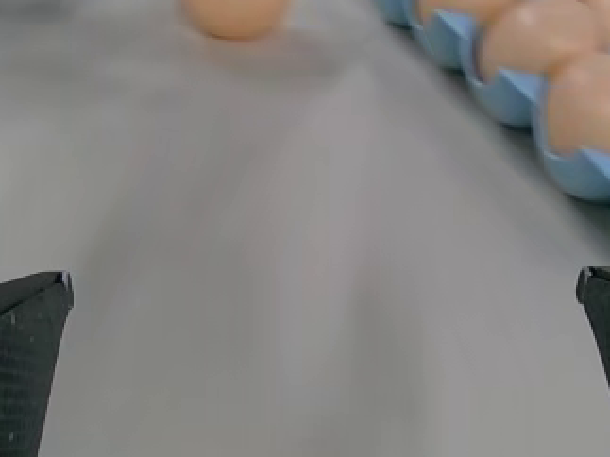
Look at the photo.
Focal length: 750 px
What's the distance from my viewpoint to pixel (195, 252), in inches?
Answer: 9.1 inches
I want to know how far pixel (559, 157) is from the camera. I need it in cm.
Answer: 24.9 centimeters
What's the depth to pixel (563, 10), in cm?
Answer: 27.5 centimeters
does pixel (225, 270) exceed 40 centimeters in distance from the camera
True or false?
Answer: False
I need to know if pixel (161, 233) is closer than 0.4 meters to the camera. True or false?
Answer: True
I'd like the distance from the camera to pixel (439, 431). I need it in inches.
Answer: 7.7 inches
